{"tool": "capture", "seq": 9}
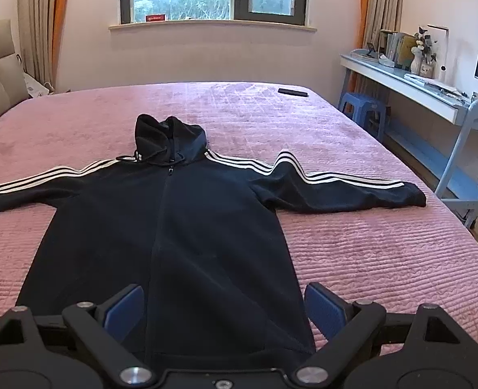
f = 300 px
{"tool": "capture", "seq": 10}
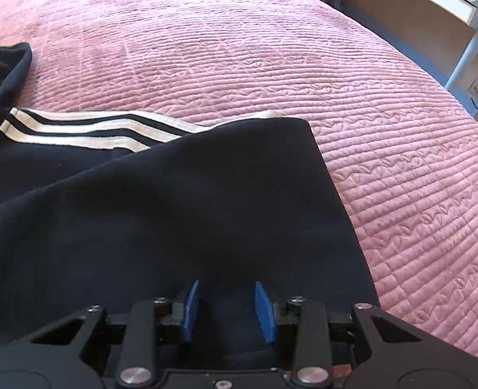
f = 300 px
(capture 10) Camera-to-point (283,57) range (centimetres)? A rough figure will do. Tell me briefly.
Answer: About 39 centimetres.
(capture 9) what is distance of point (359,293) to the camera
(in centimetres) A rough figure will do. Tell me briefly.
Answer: 47 centimetres, roughly.
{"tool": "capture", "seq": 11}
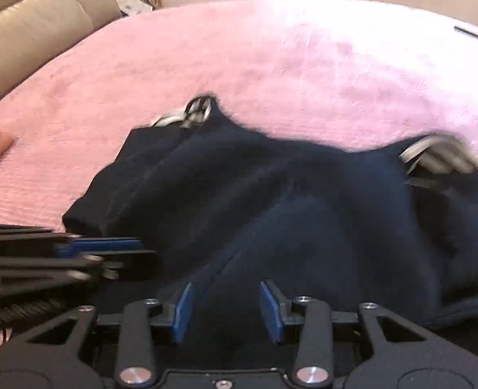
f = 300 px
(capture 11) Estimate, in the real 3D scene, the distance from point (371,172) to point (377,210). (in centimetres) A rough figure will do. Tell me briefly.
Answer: Straight line: 4 centimetres.
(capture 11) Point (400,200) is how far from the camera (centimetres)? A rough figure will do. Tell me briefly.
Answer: 24 centimetres.
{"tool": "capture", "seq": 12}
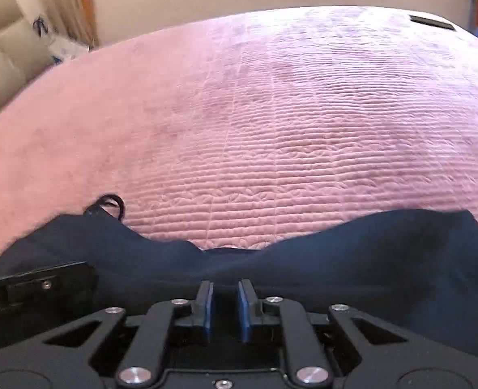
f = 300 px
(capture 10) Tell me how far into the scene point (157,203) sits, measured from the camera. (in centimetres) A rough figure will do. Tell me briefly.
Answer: Maybe 17 centimetres.
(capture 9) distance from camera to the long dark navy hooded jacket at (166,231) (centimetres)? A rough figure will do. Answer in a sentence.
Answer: The long dark navy hooded jacket at (166,231) sits about 56 centimetres away.
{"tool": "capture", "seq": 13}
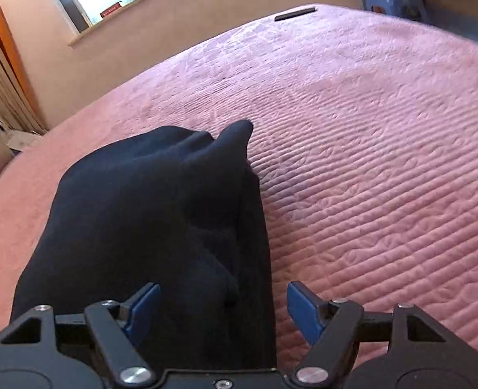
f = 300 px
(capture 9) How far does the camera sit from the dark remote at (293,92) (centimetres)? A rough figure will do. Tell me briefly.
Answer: 166 centimetres.
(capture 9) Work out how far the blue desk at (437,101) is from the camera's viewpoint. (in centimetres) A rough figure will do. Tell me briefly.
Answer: Approximately 128 centimetres.
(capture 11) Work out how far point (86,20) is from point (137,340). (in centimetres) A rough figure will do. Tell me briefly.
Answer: Best guess: 161 centimetres.
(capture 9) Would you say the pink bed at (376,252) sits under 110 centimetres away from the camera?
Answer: Yep.
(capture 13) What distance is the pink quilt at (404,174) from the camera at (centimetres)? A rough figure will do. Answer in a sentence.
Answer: The camera is 24 centimetres from the pink quilt at (404,174).
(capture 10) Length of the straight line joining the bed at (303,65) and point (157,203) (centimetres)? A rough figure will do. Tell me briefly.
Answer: About 32 centimetres.
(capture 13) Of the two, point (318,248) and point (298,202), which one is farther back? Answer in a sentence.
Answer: Point (298,202) sits farther back.
